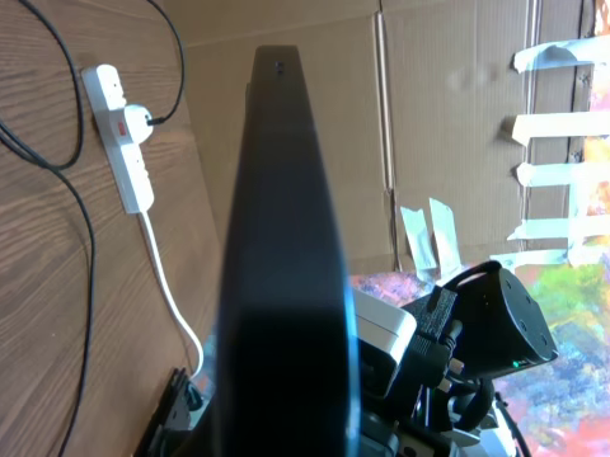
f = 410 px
In this picture, how far from the camera is pixel <10, 37>, in mm? 405
From where this photo was taken, how far away is pixel <381, 177>, in mm? 974
what depth is pixel <458, 317> at
Report lengths in mm. 247
Pixel <102, 422> nearer to the lens than pixel <481, 307>? Answer yes or no. no
So how far is pixel <381, 177> from pixel <17, 80>, in mm? 740
How much farther away does pixel <198, 139> sit than pixel <17, 80>, in mm? 555
distance pixel <481, 307> and pixel <198, 139>
Report lengths in mm. 841
How much is the distance from pixel <102, 422> to pixel <458, 317>, in mm? 444
